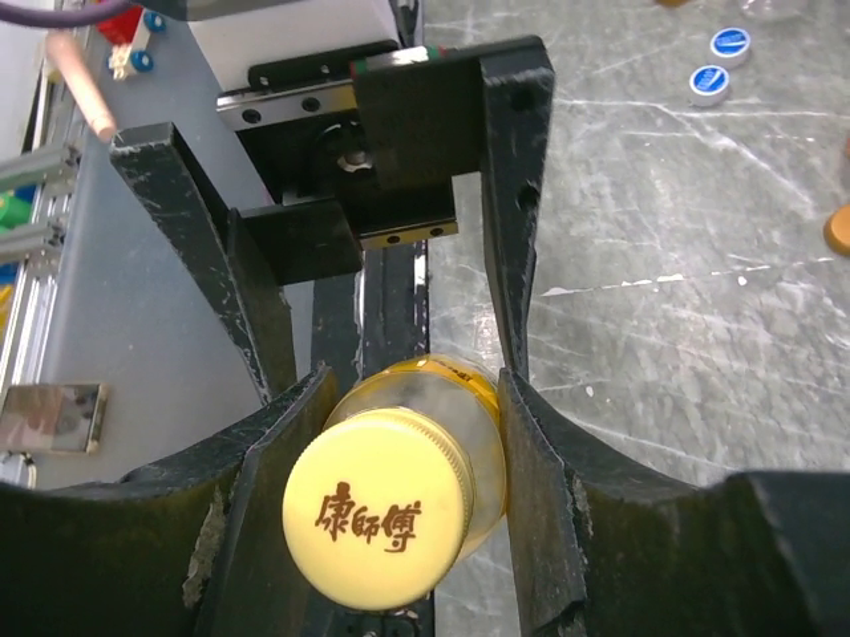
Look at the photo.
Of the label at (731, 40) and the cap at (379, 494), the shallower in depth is the cap.
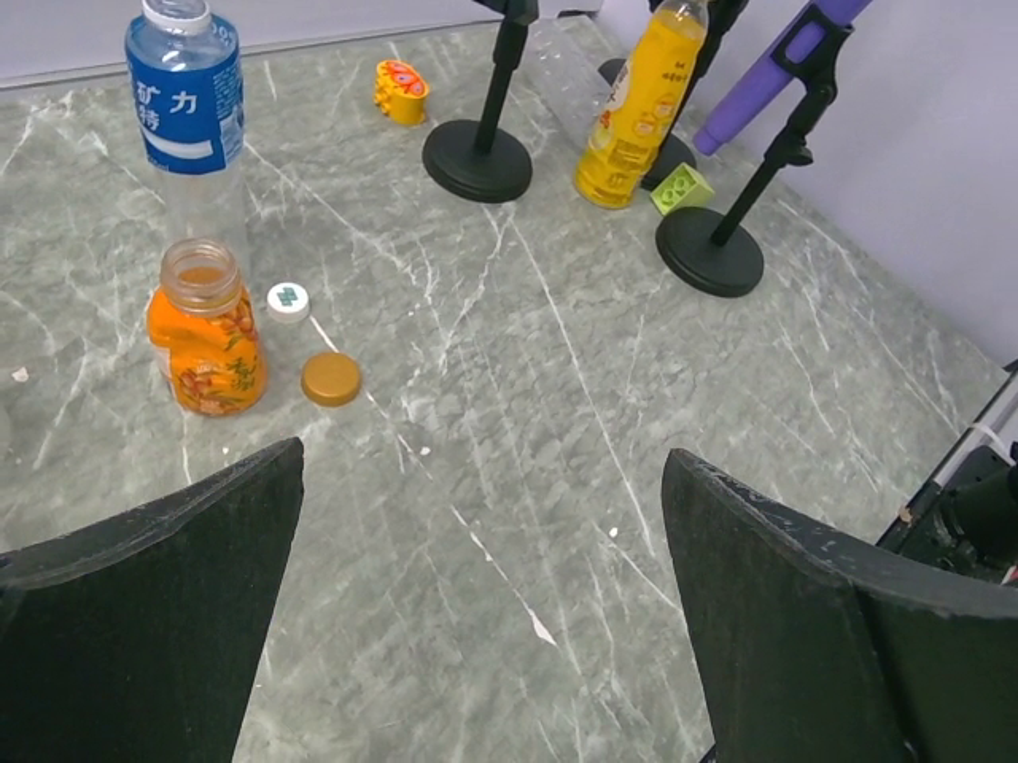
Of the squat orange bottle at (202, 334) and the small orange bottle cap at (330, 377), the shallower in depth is the squat orange bottle.
